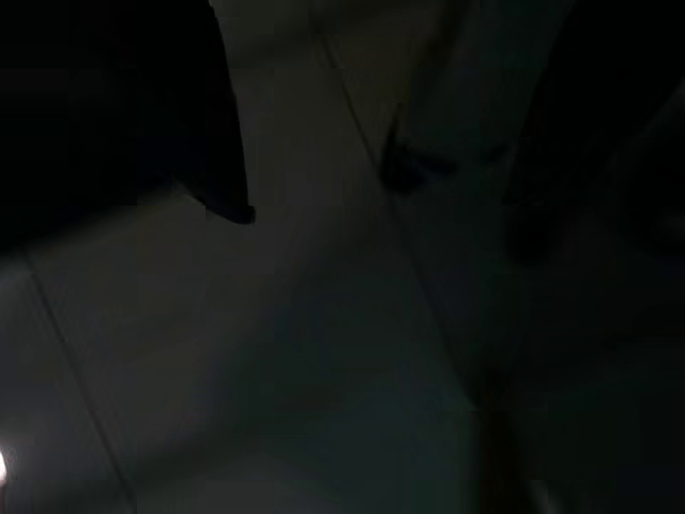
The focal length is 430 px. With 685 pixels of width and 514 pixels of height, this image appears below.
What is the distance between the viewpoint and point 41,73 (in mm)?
77
